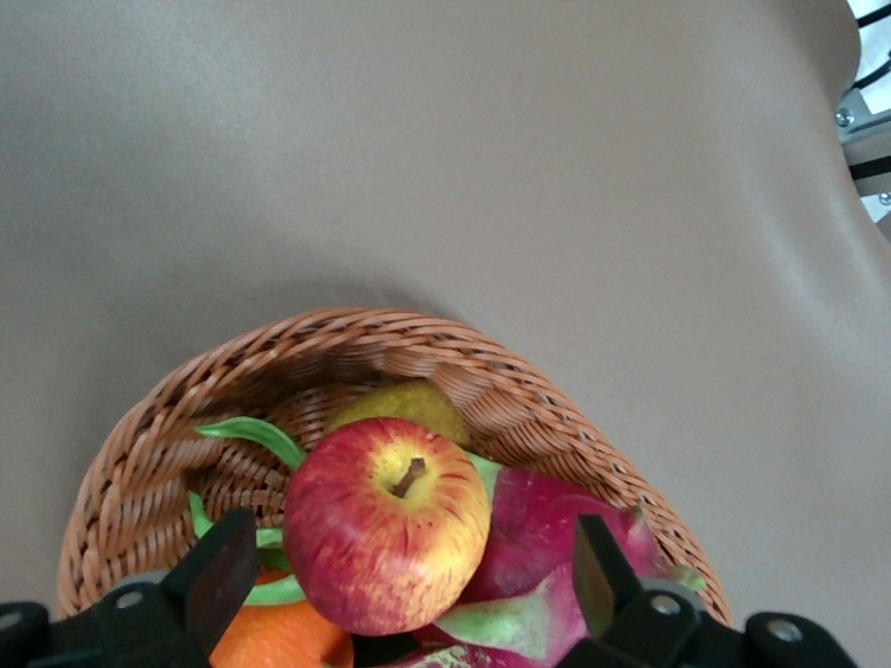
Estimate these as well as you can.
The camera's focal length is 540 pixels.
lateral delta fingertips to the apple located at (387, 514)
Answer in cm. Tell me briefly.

0.9 centimetres to the left or so.

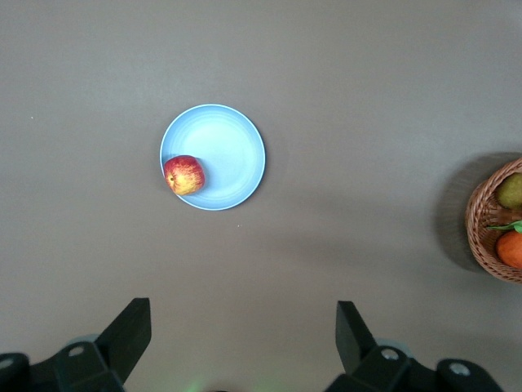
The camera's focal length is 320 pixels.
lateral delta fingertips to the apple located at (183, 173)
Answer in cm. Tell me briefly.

13.1 centimetres to the left or so.

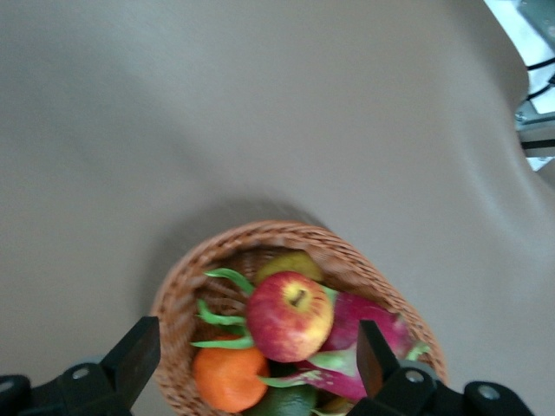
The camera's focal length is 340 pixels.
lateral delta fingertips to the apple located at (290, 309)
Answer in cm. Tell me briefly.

1.8 centimetres to the right or so.

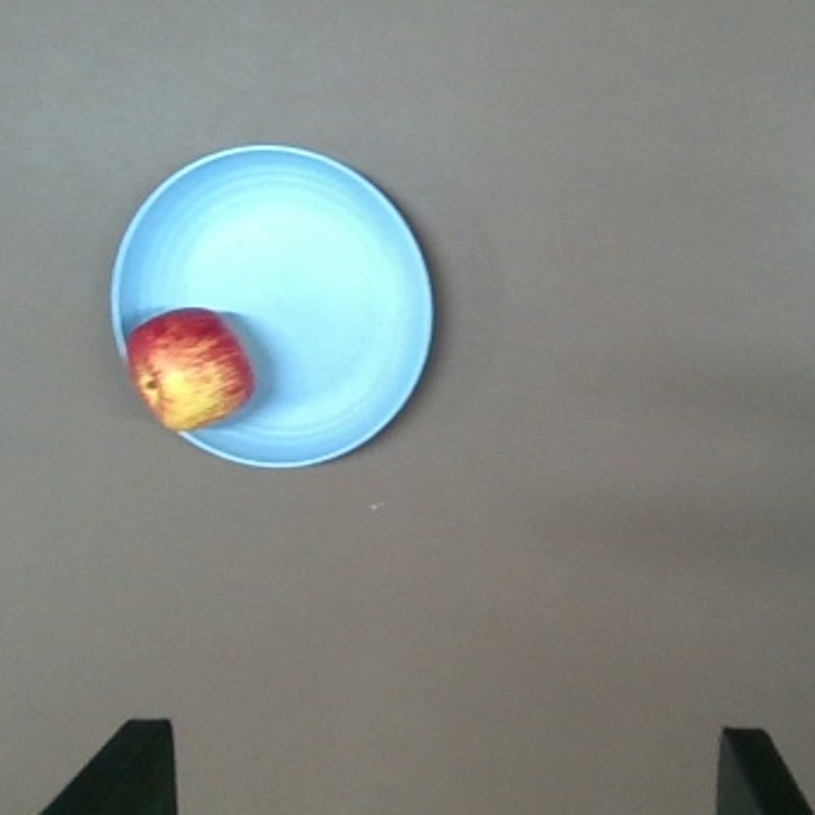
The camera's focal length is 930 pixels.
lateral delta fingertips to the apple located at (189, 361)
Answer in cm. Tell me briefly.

17.5 centimetres to the left or so.

